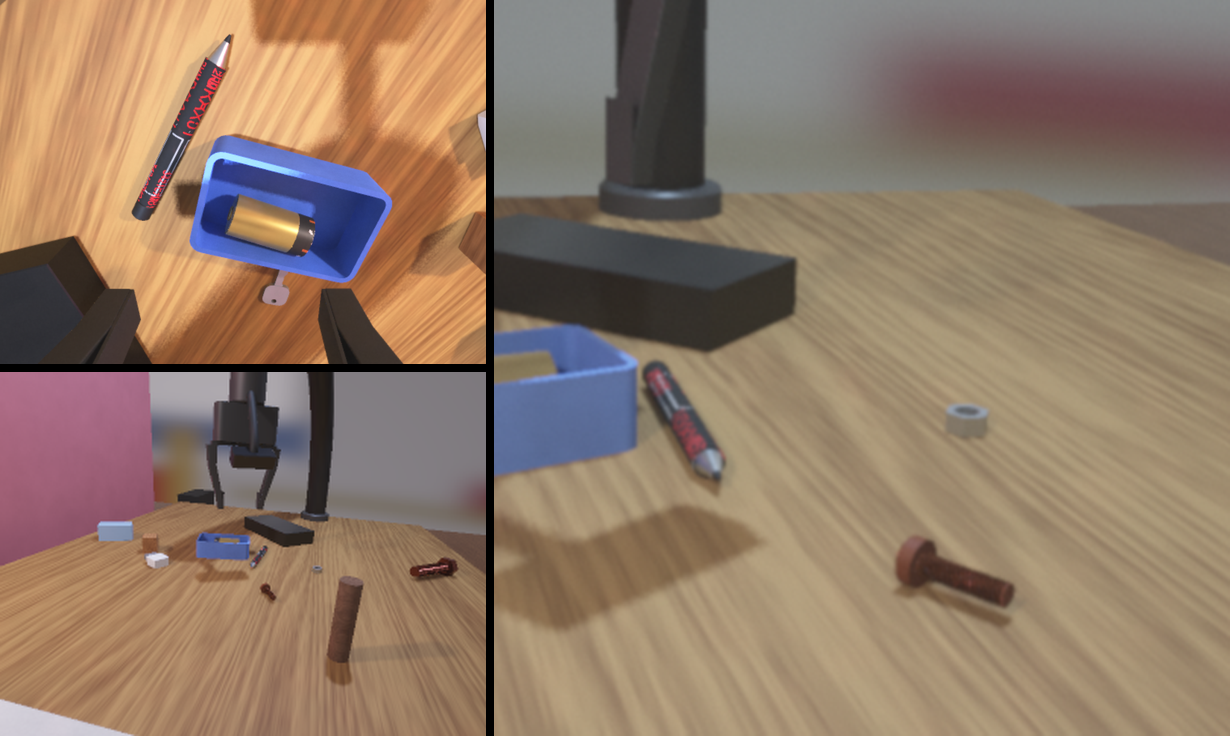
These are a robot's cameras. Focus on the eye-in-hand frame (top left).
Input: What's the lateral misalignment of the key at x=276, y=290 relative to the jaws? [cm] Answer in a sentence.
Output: The side offset from the fingertips to the key at x=276, y=290 works out to 2.7 cm to the right.
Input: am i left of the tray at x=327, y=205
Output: yep
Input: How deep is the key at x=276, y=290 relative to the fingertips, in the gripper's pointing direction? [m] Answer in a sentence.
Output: Along the gripper's pointing direction, the key at x=276, y=290 lies ahead of the fingertips by 0.090 m.
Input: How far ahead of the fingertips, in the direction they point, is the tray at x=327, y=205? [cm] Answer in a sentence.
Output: Along the gripper's pointing direction, the tray at x=327, y=205 lies ahead of the fingertips by 9.0 cm.
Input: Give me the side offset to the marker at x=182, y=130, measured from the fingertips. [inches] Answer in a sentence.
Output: The lateral offset of the marker at x=182, y=130 from the gripper fingertips is 1.2 in to the left.
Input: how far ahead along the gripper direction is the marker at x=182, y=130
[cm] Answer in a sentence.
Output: The approach depth from the fingertips to the marker at x=182, y=130 is about 8.0 cm.
